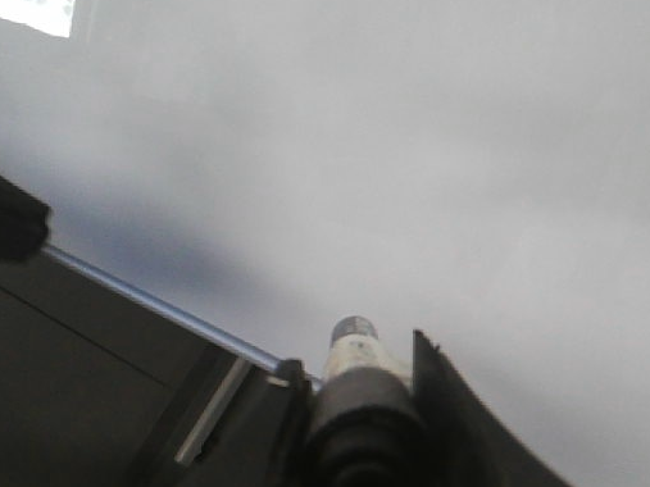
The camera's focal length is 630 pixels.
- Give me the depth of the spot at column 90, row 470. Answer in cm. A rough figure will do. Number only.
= 111
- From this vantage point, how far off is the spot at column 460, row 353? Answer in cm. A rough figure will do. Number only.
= 36
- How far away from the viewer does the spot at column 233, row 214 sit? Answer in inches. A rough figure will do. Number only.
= 17
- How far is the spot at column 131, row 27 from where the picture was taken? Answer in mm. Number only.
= 411
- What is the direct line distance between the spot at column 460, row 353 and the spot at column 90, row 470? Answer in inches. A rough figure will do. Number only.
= 37
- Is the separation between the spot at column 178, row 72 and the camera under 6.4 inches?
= no
